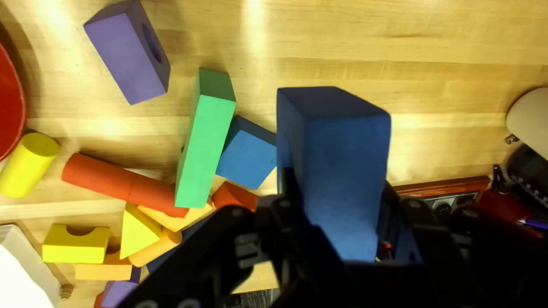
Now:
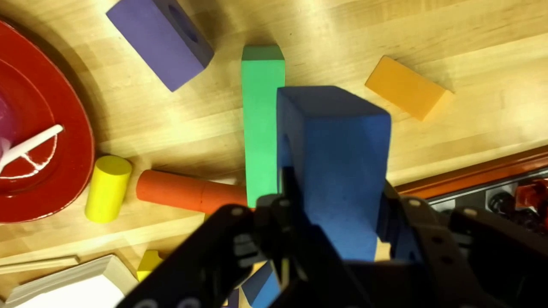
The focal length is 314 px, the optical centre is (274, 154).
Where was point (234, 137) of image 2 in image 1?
[170, 139]
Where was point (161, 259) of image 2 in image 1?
[70, 235]
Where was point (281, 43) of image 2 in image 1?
[232, 73]
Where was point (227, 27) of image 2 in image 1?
[187, 48]
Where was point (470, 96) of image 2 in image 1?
hidden
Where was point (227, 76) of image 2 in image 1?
[176, 87]
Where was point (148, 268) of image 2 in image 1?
[55, 243]
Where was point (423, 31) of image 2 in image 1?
hidden
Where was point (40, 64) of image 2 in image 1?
out of view
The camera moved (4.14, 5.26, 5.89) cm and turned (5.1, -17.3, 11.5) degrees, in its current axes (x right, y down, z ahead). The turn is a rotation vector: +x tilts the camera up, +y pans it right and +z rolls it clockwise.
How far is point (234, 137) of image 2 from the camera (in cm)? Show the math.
Same point in image 1: (170, 139)
Lens distortion: small
Without the rotation = (170, 139) rotated by (-5.1, 17.3, -11.5) degrees = (270, 178)
Disparity in y = 178 - 137 = 41 px
Pixels from centre = 178 - 154 = 24 px
Depth = (focal length * move down - pixels from centre * move ahead) / disparity = (314 * 5.26 - 24 * 5.89) / 41 = (1651.64 - 141.36) / 41 = 1510.28 / 41 = 36.8 cm
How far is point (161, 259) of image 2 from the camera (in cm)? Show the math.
Same point in image 1: (70, 235)
Lens distortion: small
Without the rotation = (70, 235) rotated by (-5.1, 17.3, -11.5) degrees = (201, 280)
Disparity in x = 201 - 161 = 40 px
Pixels from centre = 201 - 274 = -73 px
Depth = (focal length * move right - pixels from centre * move ahead) / disparity = (314 * 4.14 - (-73) * 5.89) / 40 = (1299.96 - (-429.97)) / 40 = 1729.93 / 40 = 43.2 cm
